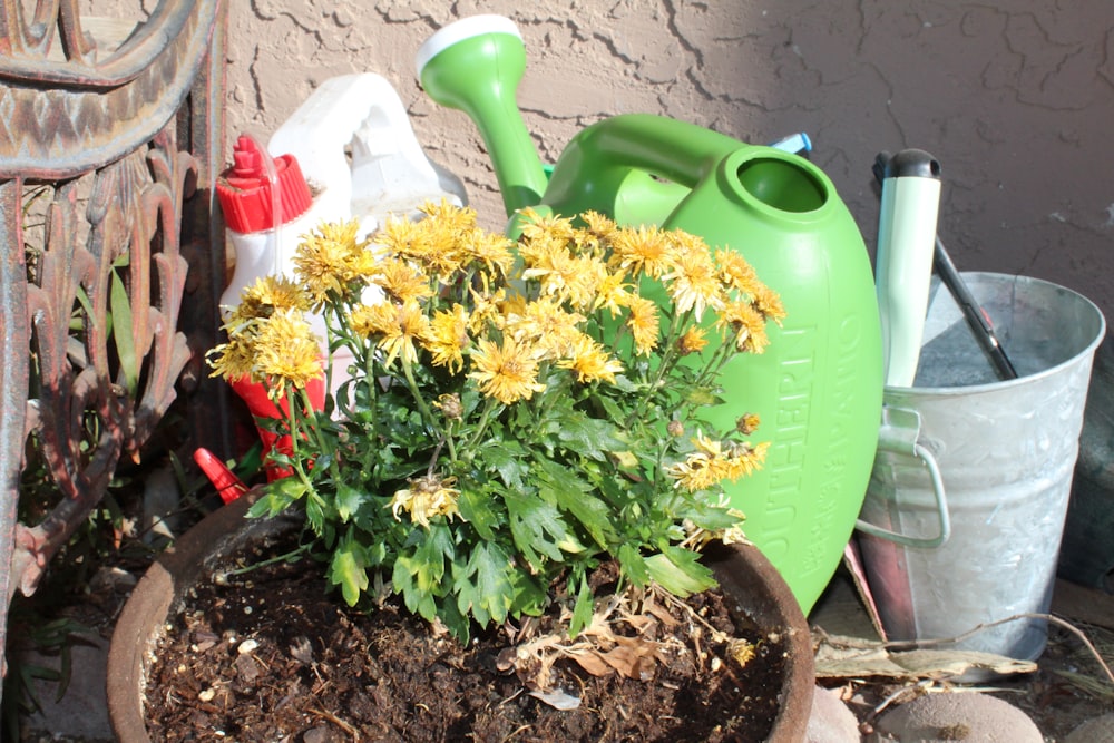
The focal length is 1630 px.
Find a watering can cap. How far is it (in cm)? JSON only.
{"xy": [462, 35], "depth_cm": 114.9}
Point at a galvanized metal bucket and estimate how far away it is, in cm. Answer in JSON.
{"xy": [981, 470], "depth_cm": 108.6}
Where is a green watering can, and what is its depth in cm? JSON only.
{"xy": [749, 221], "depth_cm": 94.6}
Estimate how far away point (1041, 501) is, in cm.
112.1
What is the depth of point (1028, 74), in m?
1.286
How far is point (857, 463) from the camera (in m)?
1.014
